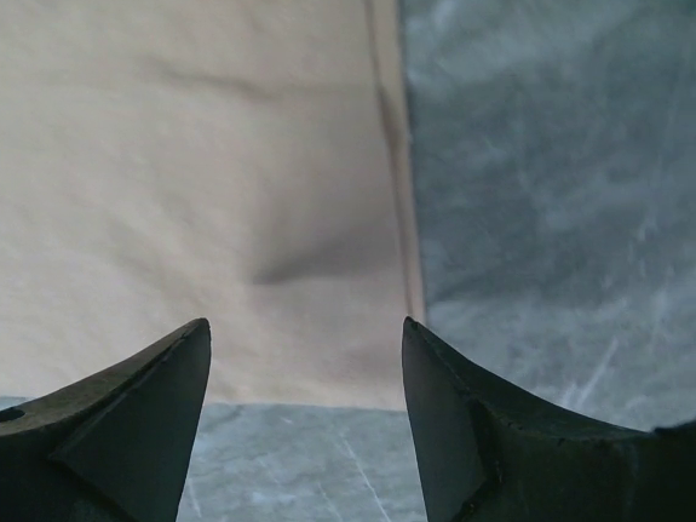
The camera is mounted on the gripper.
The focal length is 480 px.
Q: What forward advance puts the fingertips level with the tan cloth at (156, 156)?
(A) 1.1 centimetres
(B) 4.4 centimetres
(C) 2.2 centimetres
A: B
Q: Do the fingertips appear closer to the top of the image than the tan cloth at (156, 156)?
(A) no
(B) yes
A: A
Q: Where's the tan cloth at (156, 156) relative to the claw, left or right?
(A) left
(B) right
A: A
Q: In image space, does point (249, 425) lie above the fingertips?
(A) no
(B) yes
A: A
